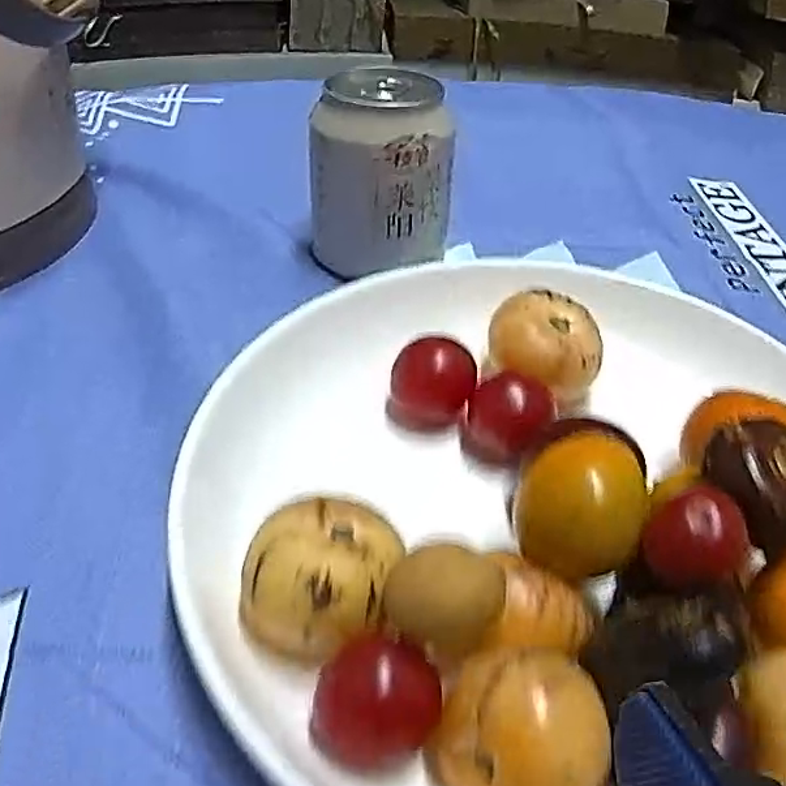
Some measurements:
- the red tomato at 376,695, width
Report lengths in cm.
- about 3.0 centimeters
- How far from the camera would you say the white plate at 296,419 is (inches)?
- about 10.8 inches
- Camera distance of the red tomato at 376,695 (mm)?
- about 181 millimeters
